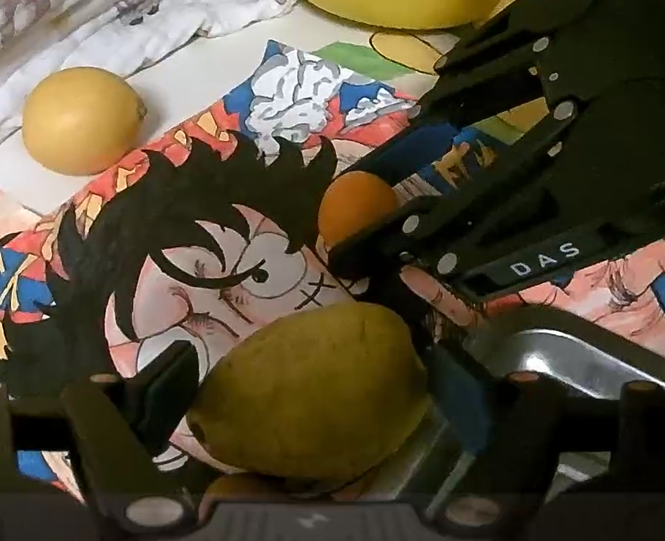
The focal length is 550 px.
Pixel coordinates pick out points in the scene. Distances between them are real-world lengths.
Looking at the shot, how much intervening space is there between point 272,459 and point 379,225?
0.309 feet

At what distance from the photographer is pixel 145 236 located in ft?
0.754

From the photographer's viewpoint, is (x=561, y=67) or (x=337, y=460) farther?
(x=561, y=67)

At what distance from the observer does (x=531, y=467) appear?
0.240 feet

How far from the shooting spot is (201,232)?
23.3cm

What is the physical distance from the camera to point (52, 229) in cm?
23.2

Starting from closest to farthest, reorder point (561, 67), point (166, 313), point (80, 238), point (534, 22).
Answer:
point (561, 67) → point (534, 22) → point (166, 313) → point (80, 238)

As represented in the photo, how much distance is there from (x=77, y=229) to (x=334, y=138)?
0.133 m

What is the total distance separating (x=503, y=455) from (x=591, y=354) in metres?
0.134

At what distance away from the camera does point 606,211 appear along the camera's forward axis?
119mm

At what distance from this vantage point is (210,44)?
33.3 cm

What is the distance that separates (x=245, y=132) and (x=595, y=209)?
0.196m

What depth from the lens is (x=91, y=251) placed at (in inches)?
8.85

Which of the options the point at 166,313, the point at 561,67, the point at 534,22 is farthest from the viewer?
the point at 166,313

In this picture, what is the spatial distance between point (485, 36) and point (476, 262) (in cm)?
11.2

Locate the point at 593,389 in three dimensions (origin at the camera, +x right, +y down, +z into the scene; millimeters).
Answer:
(102, 48, 191)

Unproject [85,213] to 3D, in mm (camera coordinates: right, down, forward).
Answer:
(-117, -25, 237)

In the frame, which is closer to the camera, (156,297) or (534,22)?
(534,22)

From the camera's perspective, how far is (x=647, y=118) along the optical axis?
0.395 ft

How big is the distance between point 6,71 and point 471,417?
11.51 inches

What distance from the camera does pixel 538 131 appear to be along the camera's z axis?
0.505ft

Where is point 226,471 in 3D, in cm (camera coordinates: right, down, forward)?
(-3.6, 7.0, 17.5)

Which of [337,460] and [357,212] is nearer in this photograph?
[337,460]
